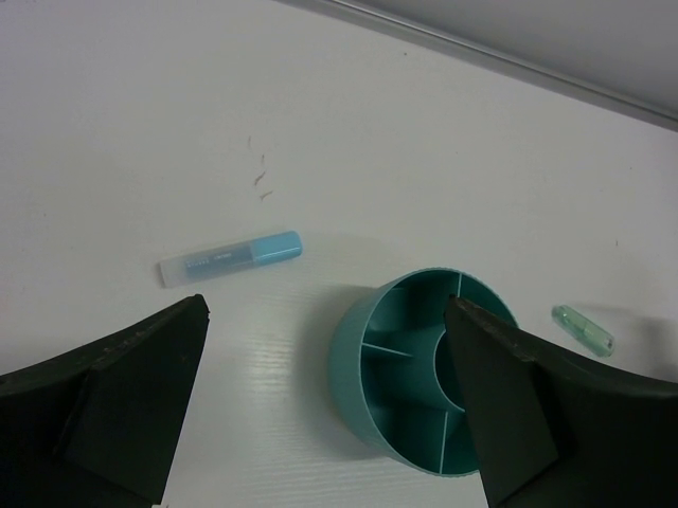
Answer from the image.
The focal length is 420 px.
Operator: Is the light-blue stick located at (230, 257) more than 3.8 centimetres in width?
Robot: No
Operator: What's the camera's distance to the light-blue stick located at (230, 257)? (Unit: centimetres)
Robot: 34.7 centimetres, roughly.
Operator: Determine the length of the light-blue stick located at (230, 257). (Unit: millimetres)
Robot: That's around 120 millimetres.
